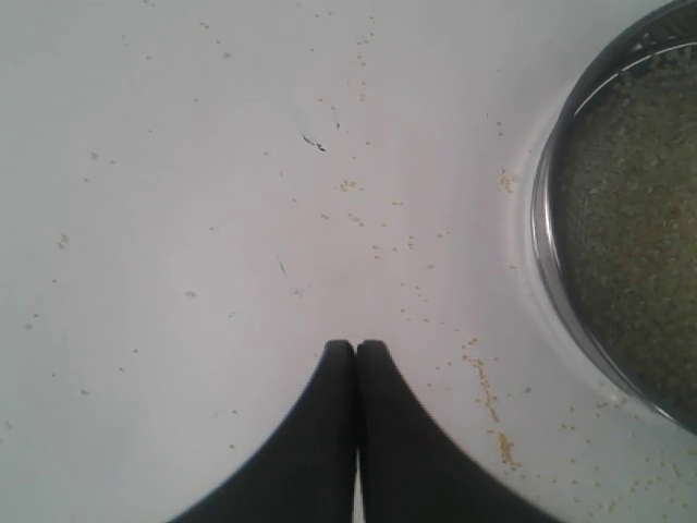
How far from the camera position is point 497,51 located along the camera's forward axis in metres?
0.293

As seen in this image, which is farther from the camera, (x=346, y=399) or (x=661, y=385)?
(x=661, y=385)

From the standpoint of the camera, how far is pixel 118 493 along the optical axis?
0.265 meters

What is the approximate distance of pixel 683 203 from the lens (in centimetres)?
26.3

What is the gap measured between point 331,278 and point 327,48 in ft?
0.423

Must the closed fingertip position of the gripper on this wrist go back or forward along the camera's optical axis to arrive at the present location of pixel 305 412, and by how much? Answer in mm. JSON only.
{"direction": "back", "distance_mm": 34}

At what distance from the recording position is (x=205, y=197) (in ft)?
0.950

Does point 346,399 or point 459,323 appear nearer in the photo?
point 346,399

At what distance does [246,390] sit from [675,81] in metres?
0.267

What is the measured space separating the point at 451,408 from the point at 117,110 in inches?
9.43

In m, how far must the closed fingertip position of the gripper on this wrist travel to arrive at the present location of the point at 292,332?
0.157

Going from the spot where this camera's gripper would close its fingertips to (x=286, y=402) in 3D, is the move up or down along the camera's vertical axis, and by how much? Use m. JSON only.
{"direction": "down", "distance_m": 0.050}

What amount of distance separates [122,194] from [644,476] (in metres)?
0.295

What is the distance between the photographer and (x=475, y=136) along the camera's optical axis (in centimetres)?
28.6

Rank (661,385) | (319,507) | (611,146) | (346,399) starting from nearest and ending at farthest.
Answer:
(319,507) < (346,399) < (661,385) < (611,146)

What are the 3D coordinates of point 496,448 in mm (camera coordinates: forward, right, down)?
(257, 71, 100)

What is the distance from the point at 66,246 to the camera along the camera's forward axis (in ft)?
0.950

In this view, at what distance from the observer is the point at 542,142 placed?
0.283 metres

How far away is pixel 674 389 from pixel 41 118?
0.354 metres

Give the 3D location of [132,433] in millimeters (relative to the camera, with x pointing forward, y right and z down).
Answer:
(270, -107, 98)

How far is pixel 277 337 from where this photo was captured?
27.3 centimetres

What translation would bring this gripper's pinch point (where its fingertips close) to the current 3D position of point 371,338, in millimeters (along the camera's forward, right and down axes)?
(151, 11, 19)

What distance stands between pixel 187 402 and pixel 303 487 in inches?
8.84

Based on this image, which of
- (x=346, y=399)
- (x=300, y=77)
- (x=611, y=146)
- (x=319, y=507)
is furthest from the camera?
(x=300, y=77)

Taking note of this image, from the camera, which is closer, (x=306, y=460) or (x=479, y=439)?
(x=306, y=460)

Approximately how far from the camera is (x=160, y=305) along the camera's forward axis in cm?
28.1

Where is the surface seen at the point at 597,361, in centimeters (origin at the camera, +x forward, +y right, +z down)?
(24.1, 11.2, 5.5)
